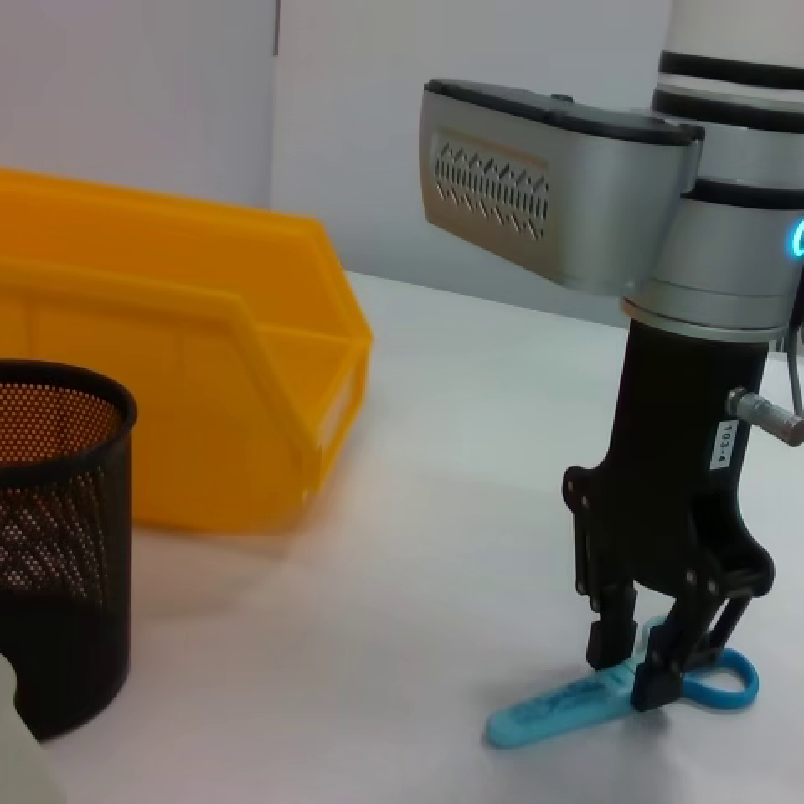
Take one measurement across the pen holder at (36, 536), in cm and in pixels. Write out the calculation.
Actual size ≈ 12.7 cm
Edge pixels: (48, 364), (48, 739)
Size in pixels = 739 - 364 = 375 px
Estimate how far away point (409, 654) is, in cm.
40.7
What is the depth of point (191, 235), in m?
0.526
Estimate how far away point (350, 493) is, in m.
0.516
